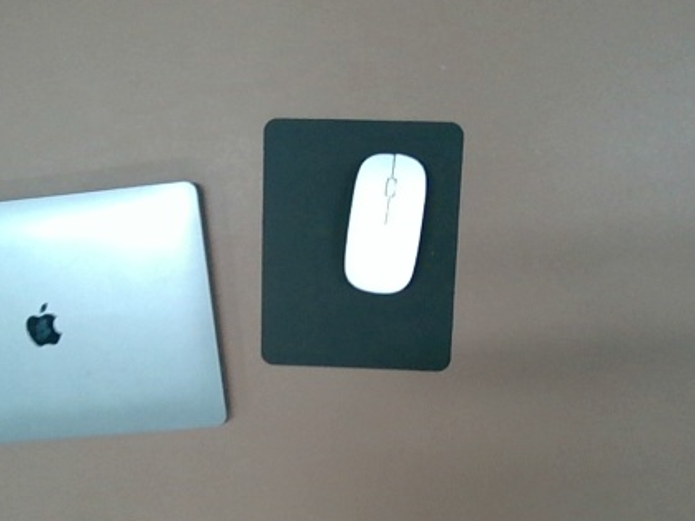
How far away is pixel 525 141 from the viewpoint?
0.54m

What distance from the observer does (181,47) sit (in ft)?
1.77

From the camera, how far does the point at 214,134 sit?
543 millimetres

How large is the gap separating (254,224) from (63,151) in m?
0.17

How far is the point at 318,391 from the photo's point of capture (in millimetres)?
558

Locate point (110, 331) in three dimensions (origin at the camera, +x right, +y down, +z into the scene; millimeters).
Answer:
(-206, 62, 548)

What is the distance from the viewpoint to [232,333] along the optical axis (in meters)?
0.56

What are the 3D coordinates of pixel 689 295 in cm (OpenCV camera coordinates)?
(28.9, 3.0, 54.5)

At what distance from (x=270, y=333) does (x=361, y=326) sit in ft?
0.26

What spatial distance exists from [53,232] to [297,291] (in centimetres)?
21.3

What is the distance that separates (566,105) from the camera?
53.6 cm

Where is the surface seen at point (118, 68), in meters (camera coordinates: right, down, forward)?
(-0.190, -0.158, 0.540)

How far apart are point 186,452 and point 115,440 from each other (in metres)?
0.07

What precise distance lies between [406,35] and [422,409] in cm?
31.3

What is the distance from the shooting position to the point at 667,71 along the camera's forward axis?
532mm

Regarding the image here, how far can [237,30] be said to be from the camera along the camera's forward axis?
0.54 metres

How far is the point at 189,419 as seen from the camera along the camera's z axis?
55.5 centimetres

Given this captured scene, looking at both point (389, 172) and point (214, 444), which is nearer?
point (389, 172)

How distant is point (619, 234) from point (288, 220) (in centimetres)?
27.7
